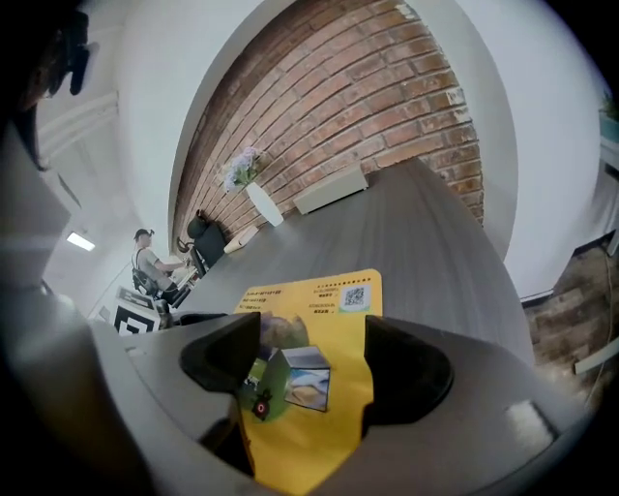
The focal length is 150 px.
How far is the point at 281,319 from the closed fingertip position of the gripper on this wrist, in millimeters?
103

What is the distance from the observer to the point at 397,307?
120mm

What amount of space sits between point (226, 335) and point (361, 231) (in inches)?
9.47

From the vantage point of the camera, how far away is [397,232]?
0.636ft

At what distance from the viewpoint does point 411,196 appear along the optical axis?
0.240 metres

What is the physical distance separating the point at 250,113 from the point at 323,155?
36.2 cm

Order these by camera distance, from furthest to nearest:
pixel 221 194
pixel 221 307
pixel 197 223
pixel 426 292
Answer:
pixel 197 223 > pixel 221 194 > pixel 221 307 > pixel 426 292

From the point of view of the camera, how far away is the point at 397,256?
164mm

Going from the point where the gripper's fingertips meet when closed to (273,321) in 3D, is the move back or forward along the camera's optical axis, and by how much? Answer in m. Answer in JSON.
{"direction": "forward", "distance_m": 0.089}

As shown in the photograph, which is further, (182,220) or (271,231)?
(182,220)

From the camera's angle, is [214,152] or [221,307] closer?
[221,307]

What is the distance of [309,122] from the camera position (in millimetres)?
429

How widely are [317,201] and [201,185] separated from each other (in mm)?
969

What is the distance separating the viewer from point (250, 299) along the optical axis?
10.94 inches

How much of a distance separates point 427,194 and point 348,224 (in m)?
0.160

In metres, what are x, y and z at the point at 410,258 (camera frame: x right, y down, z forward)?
(0.113, 0.015, 0.150)

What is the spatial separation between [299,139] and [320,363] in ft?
2.069

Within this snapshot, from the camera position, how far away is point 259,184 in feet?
2.273

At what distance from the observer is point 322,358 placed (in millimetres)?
118

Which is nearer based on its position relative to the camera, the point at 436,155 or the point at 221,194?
the point at 436,155

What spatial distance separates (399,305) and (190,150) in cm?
124.1

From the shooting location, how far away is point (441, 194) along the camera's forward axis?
0.629 ft

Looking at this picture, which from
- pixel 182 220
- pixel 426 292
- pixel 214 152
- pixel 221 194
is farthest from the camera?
pixel 182 220

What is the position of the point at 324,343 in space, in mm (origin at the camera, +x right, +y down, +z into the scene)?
(12, 98, 130)

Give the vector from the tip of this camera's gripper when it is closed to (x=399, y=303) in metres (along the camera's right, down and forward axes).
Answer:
(0.090, 0.002, 0.014)

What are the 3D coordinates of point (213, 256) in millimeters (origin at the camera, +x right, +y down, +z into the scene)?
(-907, 102, 1192)

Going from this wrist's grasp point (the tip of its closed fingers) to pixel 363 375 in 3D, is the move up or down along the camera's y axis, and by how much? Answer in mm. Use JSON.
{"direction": "down", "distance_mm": 49}
